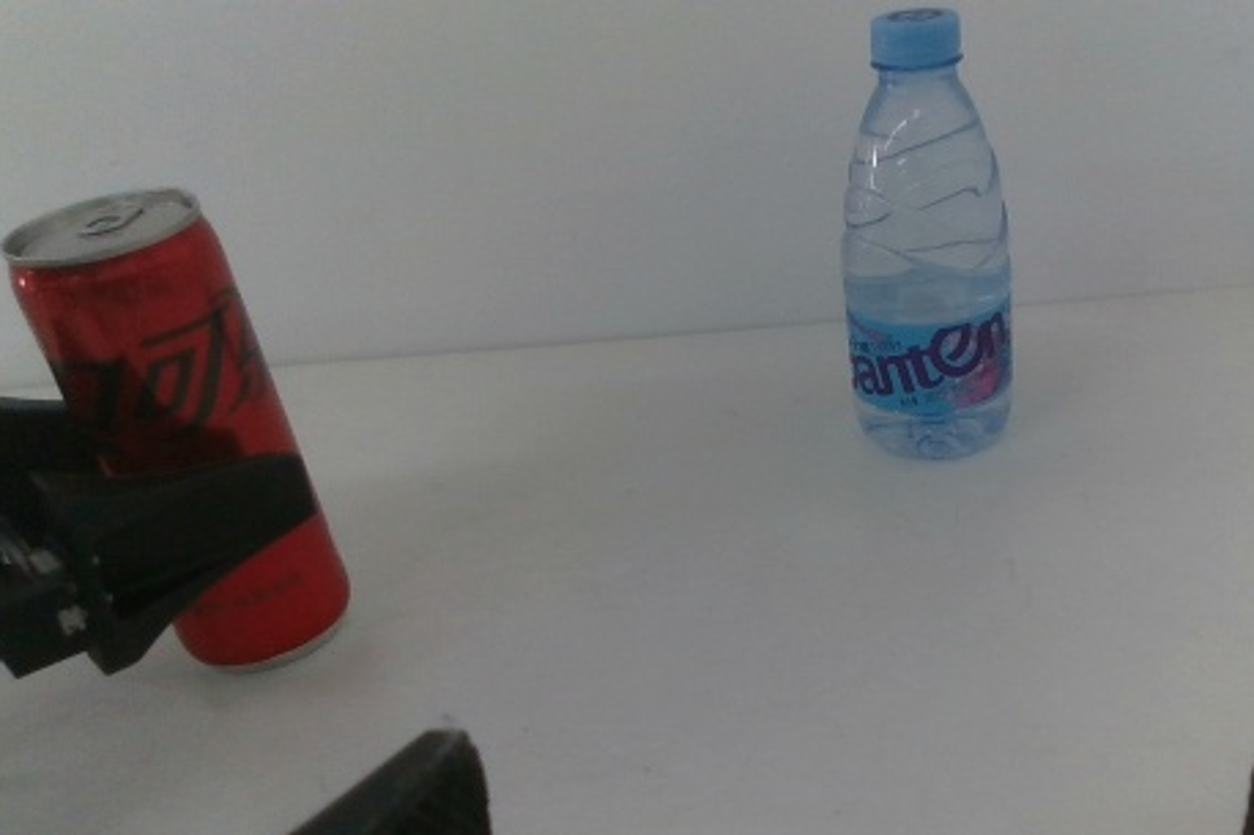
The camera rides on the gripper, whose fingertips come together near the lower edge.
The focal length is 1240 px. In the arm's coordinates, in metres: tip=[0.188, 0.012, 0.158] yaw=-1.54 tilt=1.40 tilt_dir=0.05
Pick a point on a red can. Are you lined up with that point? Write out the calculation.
Red can: pixel (121, 275)
Going straight down, the gripper lands: below the image
Gap right in the image ~ -0.193 m
Gap up in the image ~ 0.231 m
Image right, in the arm's axes = (cos(yaw), sin(yaw)) = (cos(-1.54), sin(-1.54)) = (0.031, -1.000)
Image up, in the arm's axes = (-sin(yaw), cos(yaw)) = (1.000, 0.031)
Move = gap right * image right + gap up * image up = -0.193 * (0.031, -1.000) + 0.231 * (1.000, 0.031) = (0.225, 0.200) m
New position = tip + move = (0.188, 0.012) + (0.225, 0.200) = (0.413, 0.212) m
Length of the move = sqrt(0.225**2 + 0.200**2) = 0.301 m
Lined up (within 0.02 m)? 0.301 >= 0.02, so no
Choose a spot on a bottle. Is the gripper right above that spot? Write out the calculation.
Bottle: pixel (924, 209)
Going straight down, the gripper lands: below the image
Gap right in the image ~ 0.031 m
Gap up in the image ~ 0.348 m
Image right, in the arm's axes = (cos(yaw), sin(yaw)) = (cos(-1.54), sin(-1.54)) = (0.031, -1.000)
Image up, in the arm's axes = (-sin(yaw), cos(yaw)) = (1.000, 0.031)
Move = gap right * image right + gap up * image up = 0.031 * (0.031, -1.000) + 0.348 * (1.000, 0.031) = (0.349, -0.020) m
New position = tip + move = (0.188, 0.012) + (0.349, -0.020) = (0.537, -0.008) m
Length of the move = sqrt(0.349**2 + (-0.020)**2) = 0.350 m
Lined up (within 0.02 m)? 0.350 >= 0.02, so no
